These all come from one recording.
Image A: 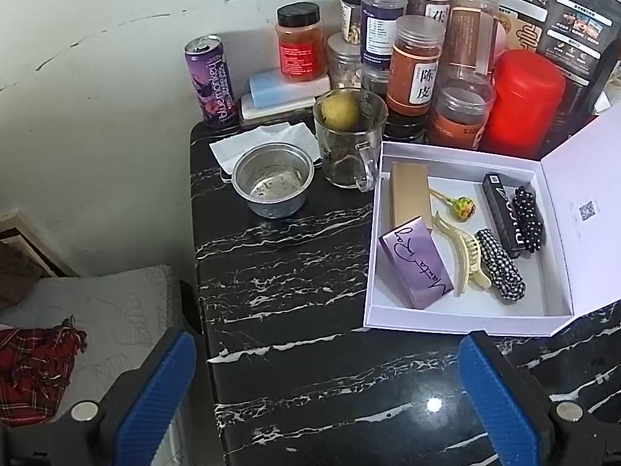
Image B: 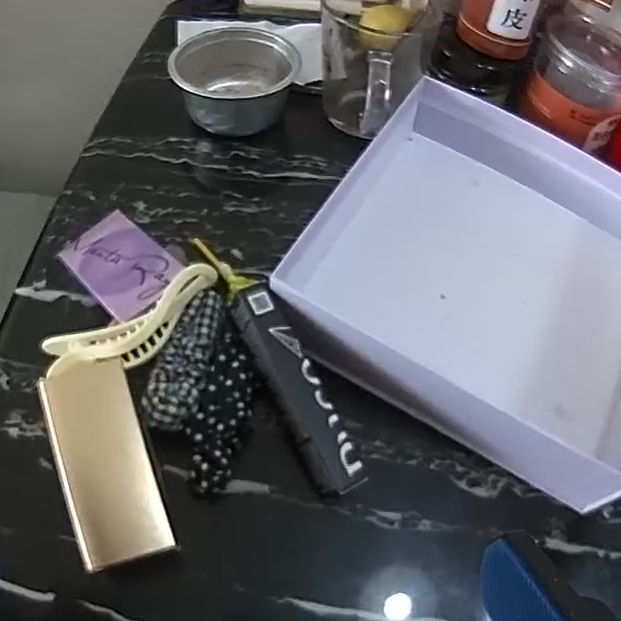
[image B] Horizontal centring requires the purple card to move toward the right.
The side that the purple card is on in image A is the right.
